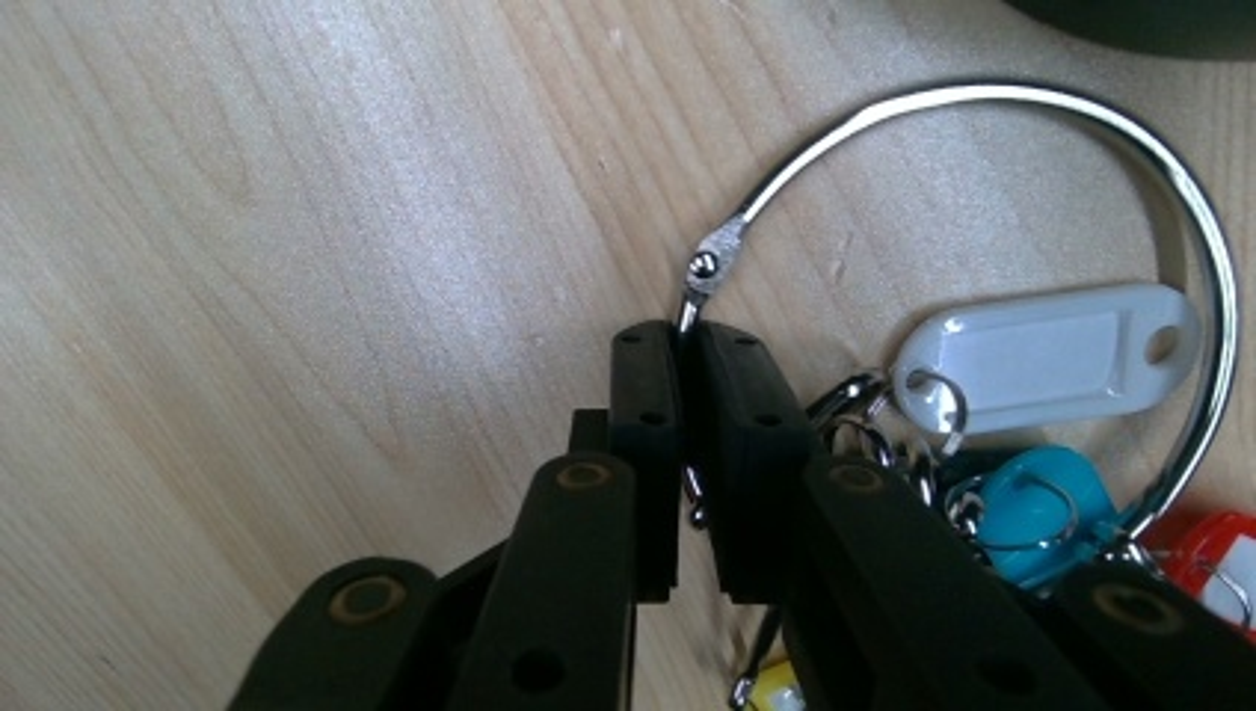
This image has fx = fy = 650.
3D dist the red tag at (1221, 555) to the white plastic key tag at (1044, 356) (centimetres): 4.8
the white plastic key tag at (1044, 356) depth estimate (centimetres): 10.0
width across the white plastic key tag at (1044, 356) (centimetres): 2.1
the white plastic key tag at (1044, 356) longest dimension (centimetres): 4.8
